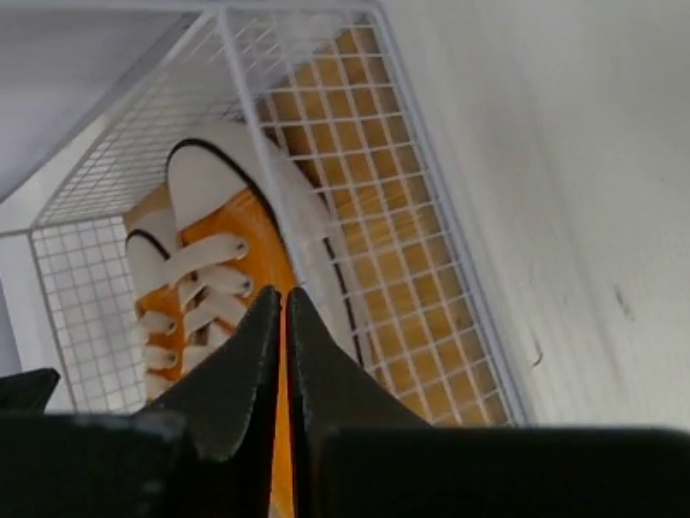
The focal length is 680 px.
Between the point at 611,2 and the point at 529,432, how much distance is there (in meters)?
0.223

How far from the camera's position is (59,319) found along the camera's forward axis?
2.406 ft

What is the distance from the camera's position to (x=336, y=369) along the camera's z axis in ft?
0.319

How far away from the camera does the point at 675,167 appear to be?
0.717 ft

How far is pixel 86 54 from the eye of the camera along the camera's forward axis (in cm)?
42.6

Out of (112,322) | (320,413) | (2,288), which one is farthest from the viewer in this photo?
(2,288)

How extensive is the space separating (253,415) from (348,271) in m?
0.232

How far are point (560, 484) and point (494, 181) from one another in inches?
9.53

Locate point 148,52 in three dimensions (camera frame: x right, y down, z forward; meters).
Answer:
(-0.137, -0.144, 0.452)

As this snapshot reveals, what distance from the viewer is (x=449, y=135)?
27.7cm

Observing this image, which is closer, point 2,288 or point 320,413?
point 320,413

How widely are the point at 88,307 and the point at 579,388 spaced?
0.519 metres

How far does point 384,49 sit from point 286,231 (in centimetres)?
9.4

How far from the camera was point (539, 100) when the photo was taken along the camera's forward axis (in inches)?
9.76

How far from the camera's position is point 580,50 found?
0.233 meters

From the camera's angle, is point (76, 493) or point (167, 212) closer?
point (76, 493)

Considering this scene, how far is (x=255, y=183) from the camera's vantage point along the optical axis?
30.2 cm

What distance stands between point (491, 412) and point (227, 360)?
20.8 centimetres

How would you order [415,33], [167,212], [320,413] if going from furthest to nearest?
[167,212], [415,33], [320,413]

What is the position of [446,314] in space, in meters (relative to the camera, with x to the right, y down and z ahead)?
(0.043, 0.023, 0.292)

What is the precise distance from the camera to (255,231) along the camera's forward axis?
11.73 inches

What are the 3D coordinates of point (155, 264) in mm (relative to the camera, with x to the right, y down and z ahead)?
(-106, 3, 370)
